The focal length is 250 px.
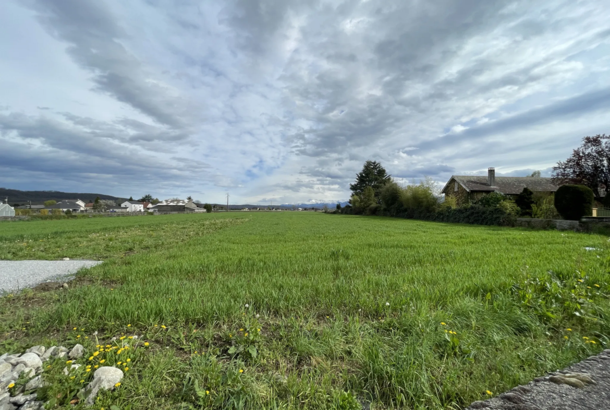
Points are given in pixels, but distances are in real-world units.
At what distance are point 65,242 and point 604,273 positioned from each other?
19641mm

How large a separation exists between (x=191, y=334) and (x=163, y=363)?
561 millimetres

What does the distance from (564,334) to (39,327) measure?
245 inches

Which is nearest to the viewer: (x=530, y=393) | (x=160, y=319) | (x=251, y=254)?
(x=530, y=393)

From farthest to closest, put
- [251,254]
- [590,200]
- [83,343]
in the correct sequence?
[590,200] > [251,254] > [83,343]

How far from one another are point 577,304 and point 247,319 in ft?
14.1

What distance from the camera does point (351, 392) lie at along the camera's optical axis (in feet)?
6.60

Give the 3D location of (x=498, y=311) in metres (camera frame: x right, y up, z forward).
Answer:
(2.56, -1.41, 3.27)

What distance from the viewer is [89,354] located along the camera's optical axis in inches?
96.0

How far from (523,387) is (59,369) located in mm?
3817

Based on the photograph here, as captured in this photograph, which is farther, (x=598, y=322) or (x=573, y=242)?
(x=573, y=242)

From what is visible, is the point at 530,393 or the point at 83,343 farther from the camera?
the point at 83,343

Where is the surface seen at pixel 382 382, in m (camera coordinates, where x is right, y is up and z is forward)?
(0.68, -1.53, 2.15)

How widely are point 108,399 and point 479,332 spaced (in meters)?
3.65

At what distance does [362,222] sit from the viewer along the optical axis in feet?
86.7

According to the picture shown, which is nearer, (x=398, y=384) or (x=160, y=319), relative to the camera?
(x=398, y=384)

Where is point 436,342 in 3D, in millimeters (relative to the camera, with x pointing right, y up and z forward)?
(1395, -1459, 2633)

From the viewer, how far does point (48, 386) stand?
192 cm

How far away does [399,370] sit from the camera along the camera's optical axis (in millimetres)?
2197

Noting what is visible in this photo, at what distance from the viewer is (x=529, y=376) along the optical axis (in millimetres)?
2084

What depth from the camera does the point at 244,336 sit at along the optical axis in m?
2.70

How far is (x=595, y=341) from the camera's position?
2572 mm

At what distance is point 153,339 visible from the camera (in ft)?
9.34
